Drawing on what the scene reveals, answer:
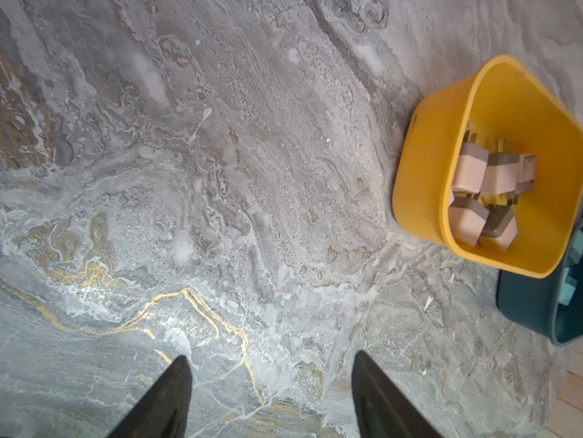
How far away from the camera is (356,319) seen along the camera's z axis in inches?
10.53

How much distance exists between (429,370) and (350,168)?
28.2 cm

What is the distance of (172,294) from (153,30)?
0.17m

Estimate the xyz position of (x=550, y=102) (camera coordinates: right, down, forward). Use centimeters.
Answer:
(24.6, -10.4, 25.9)

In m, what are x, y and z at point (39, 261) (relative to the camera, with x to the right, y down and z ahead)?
(-0.158, 0.025, 0.140)

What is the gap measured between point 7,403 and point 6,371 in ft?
0.07

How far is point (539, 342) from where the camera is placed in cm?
48.2

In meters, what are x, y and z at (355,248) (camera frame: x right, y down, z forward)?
(0.064, 0.028, 0.256)

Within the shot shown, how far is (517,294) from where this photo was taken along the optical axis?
359 mm

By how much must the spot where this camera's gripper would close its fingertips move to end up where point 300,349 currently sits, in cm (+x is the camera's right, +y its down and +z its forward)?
(1.5, 6.7, 14.4)

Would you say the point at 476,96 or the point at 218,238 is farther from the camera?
the point at 476,96

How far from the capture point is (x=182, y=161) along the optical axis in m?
0.17

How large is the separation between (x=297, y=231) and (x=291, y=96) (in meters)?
0.11

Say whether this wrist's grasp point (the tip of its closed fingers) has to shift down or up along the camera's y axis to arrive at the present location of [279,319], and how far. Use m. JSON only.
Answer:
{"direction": "down", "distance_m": 0.034}

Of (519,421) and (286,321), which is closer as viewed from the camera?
(286,321)

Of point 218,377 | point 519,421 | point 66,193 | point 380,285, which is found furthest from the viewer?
point 519,421

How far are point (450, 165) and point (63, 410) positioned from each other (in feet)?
1.07

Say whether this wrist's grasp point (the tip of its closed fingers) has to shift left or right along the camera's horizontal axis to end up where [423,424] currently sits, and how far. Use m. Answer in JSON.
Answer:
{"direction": "right", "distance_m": 0.041}

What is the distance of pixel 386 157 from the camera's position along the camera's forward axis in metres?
0.26

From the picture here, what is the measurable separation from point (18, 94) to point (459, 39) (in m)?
0.39

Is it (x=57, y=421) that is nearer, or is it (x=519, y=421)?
(x=57, y=421)

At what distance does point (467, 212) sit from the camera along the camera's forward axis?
274 mm

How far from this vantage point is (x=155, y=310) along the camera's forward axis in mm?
174

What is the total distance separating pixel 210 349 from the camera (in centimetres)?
19.6

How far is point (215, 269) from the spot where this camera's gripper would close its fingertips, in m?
0.11

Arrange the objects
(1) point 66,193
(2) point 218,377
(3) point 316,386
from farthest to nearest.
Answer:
(3) point 316,386
(2) point 218,377
(1) point 66,193

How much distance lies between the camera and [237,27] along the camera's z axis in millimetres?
180
